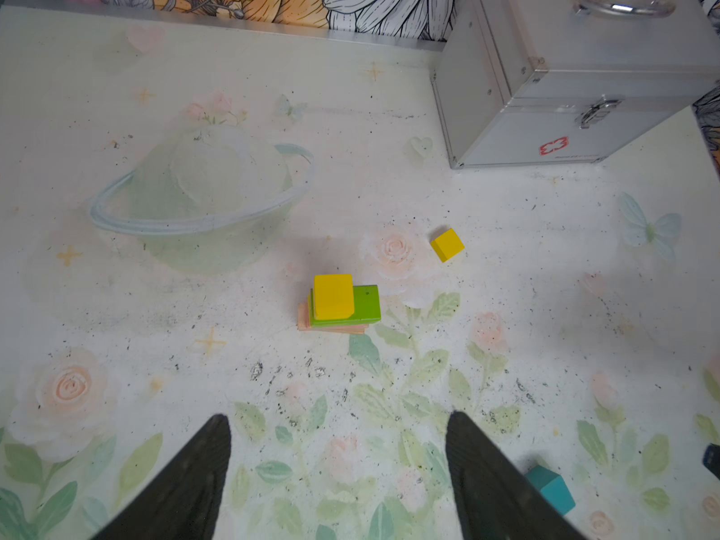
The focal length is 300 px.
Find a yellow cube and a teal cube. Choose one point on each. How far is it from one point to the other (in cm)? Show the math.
Yellow cube: at (334, 289), depth ~ 23.5 cm
Teal cube: at (550, 484), depth ~ 31.5 cm
Gap across the image ~ 29.8 cm
Depth gap = 31.5 - 23.5 = 8.0 cm
Total distance = sqrt(gap across the image**2 + depth gap**2) = sqrt(29.8**2 + 8.0**2) = 30.9 cm
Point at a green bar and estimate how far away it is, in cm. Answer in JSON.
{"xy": [367, 302], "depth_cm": 26.6}
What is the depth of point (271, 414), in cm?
32.6
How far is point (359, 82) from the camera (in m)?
0.460
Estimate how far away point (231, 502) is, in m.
0.302
